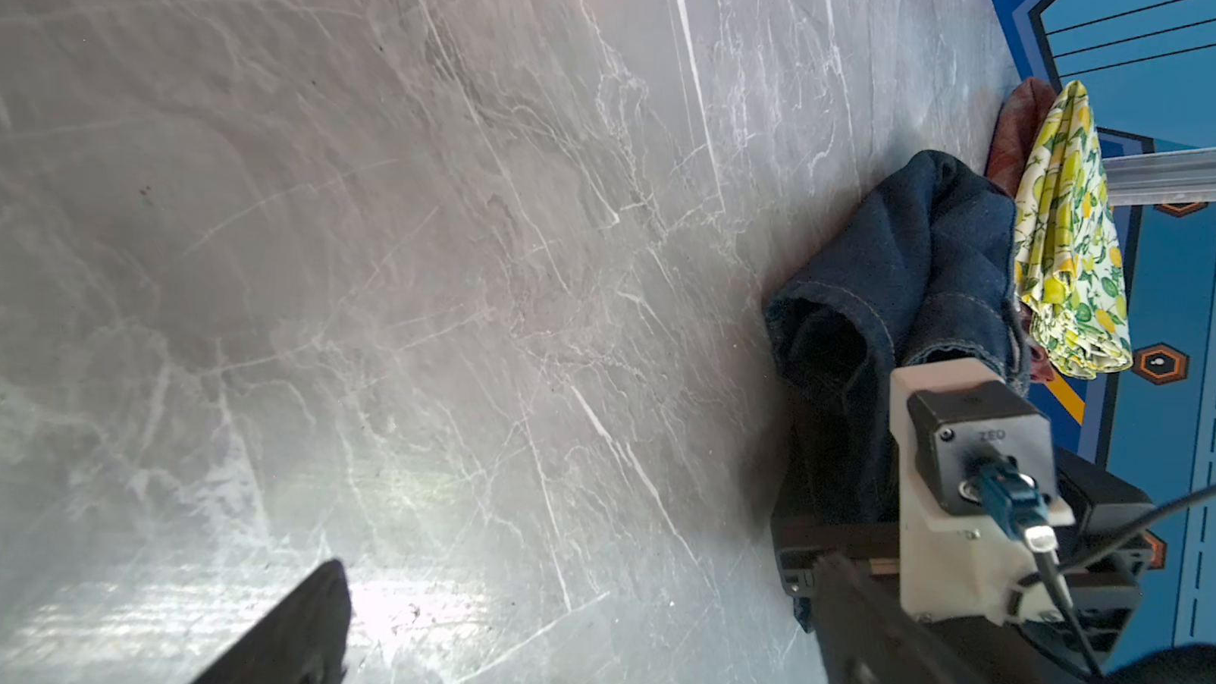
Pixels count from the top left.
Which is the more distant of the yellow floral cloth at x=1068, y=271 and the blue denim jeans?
My answer is the yellow floral cloth.

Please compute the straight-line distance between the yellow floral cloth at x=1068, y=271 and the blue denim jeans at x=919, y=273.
I'd say 24.8 cm.

